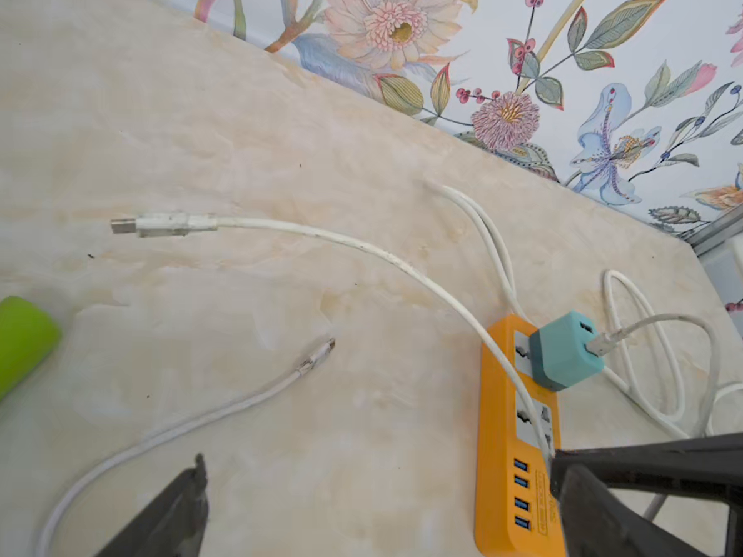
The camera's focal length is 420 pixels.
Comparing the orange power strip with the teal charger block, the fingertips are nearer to the orange power strip.
